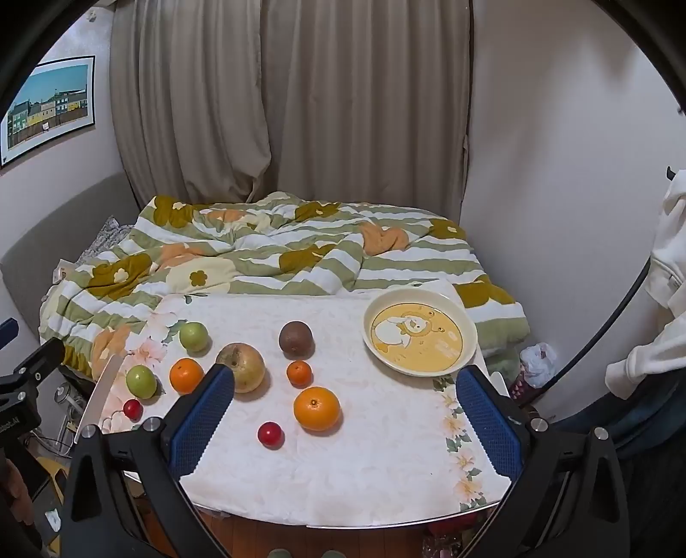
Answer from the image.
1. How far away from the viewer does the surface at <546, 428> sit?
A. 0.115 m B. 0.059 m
B
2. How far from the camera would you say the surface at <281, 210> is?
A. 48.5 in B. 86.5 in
A
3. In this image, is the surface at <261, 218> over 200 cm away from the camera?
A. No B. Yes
A
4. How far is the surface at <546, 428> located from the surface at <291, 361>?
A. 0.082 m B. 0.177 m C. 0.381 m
C
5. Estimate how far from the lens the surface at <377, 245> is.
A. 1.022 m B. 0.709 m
A
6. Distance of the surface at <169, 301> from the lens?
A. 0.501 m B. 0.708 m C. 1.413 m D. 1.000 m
A
